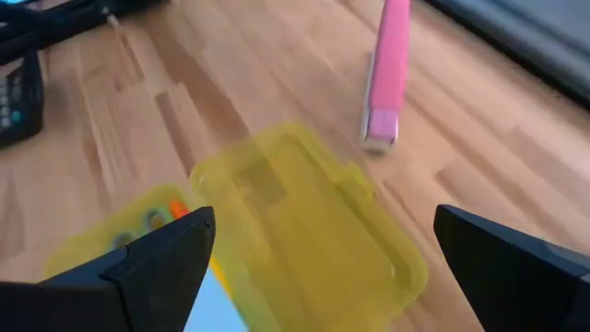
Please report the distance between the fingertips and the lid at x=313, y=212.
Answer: 197 millimetres.
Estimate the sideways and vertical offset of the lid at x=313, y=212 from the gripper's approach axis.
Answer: 3 millimetres right, then 95 millimetres down.
